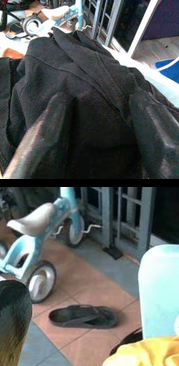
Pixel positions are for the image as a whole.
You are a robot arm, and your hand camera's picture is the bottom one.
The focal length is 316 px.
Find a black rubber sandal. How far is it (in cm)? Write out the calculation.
Pixel: (82, 316)
Endpoints: (49, 315), (120, 318)
Span in pixels = sqrt((120 - 49)**2 + (318 - 315)**2) = 71 px
Actual span ~ 25.0 cm
Distance = focal length * actual span / span in pixels = 316 * 25.0 / 71 = 111.3 cm
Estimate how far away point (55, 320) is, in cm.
108.8
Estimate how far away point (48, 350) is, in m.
1.021
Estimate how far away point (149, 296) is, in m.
0.405
